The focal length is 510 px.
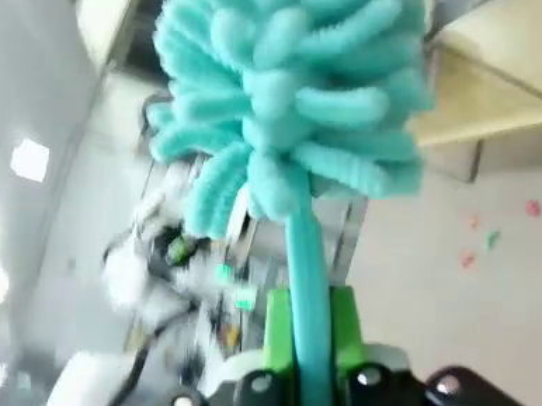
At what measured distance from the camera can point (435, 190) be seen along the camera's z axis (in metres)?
0.912

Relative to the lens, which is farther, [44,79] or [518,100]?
[44,79]

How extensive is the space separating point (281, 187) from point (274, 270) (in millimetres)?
2206

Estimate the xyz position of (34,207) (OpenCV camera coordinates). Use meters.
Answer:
(-2.319, 0.058, 4.657)

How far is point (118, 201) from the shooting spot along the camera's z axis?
18.279 feet

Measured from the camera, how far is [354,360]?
0.369ft

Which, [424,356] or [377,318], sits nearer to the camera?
[424,356]

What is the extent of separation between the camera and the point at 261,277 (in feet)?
7.811

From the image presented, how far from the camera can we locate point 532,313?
592 mm

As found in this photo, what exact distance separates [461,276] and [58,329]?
17.691 feet

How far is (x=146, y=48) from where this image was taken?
5.472 m

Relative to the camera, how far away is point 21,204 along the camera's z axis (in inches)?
166.70

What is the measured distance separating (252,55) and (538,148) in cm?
67.4

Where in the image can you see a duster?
(291, 13)

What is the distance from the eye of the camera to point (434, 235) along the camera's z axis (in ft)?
2.884

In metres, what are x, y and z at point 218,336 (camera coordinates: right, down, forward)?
(-0.273, 0.706, 2.629)

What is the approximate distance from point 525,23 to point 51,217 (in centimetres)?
558.2

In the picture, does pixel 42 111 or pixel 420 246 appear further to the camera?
pixel 42 111
